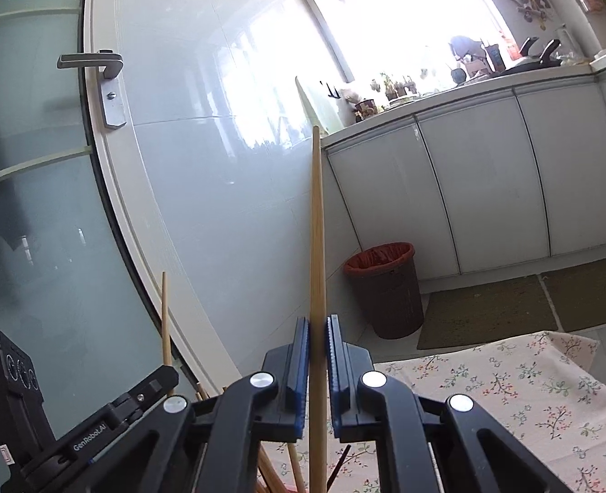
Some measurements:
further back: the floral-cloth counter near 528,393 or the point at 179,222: the point at 179,222
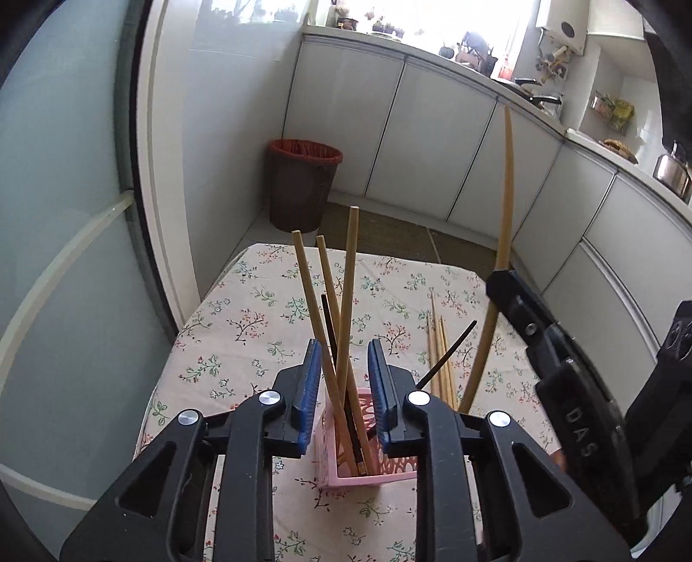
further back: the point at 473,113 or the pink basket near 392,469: the point at 473,113
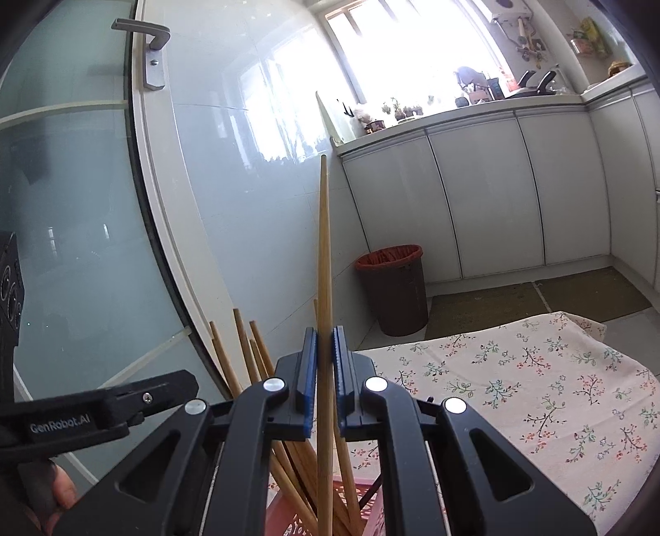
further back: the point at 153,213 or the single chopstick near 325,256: the point at 153,213
